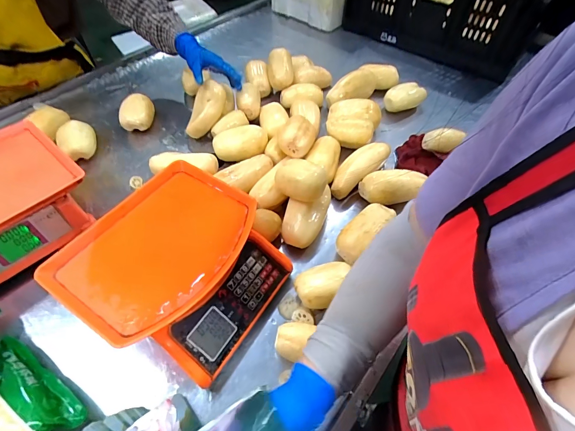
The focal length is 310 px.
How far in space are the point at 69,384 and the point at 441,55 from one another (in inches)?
50.94

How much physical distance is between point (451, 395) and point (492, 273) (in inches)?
3.35

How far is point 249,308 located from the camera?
0.502 m

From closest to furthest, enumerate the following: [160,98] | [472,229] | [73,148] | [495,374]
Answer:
[495,374] → [472,229] → [73,148] → [160,98]

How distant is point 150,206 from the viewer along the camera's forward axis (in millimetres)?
531

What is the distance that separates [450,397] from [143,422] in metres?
0.401

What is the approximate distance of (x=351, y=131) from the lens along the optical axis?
753mm

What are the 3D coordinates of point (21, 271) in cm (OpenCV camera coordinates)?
(-48.1, 10.1, 56.7)

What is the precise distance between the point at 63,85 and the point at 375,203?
3.016ft

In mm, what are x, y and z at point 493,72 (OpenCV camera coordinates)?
(652, -454, 996)

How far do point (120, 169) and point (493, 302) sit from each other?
0.802m

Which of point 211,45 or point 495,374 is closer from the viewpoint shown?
point 495,374

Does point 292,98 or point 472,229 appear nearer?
point 472,229

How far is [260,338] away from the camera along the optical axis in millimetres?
509

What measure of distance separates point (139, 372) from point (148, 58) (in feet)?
3.171

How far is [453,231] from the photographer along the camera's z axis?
251mm

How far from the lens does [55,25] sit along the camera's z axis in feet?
2.585

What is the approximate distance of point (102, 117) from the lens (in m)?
0.893

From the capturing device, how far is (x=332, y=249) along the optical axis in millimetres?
622

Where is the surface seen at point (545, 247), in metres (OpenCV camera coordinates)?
(0.154, 0.019, 0.187)

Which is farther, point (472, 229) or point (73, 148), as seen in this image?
point (73, 148)

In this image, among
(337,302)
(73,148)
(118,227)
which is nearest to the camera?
(337,302)

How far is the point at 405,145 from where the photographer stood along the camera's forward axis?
2.585 ft
